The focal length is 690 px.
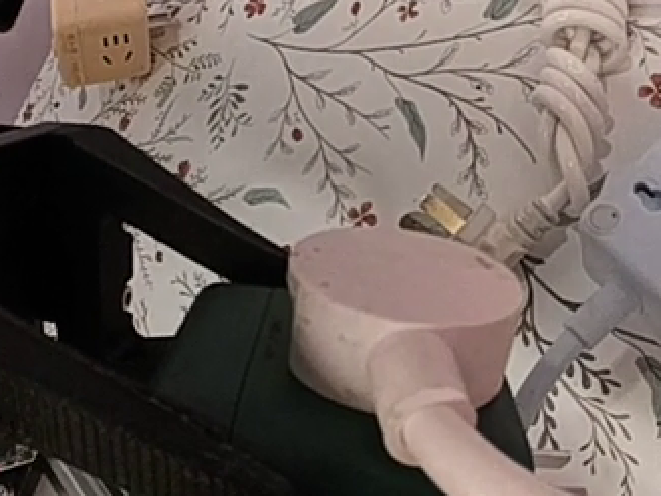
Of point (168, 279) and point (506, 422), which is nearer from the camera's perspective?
point (506, 422)

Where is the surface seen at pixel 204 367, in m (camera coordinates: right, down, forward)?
(-0.019, 0.018, 0.100)

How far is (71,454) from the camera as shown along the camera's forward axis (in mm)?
77

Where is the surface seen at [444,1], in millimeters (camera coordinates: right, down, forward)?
(52, -114, 301)

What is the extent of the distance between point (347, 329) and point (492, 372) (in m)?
0.022

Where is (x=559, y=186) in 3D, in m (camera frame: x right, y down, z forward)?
(0.077, -0.021, 0.224)

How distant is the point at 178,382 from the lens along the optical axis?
3.85 inches

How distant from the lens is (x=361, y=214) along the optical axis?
0.295 m

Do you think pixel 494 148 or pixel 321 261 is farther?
pixel 494 148

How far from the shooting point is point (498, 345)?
93 mm

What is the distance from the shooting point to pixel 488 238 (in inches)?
9.16

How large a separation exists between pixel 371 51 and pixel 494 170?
0.095m

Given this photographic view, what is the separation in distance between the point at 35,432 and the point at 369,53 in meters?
0.273

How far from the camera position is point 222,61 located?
0.383 metres

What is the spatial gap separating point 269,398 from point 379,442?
0.055 feet

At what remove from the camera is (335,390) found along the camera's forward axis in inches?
3.63

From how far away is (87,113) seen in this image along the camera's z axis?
46.0cm

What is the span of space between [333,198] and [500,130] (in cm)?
8.2

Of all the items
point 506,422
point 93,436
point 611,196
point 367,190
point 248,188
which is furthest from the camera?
point 248,188

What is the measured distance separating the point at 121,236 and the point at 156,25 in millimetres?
326

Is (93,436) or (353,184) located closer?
(93,436)

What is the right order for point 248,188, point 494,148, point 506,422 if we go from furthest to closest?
1. point 248,188
2. point 494,148
3. point 506,422

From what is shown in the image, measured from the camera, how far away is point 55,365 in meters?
0.079
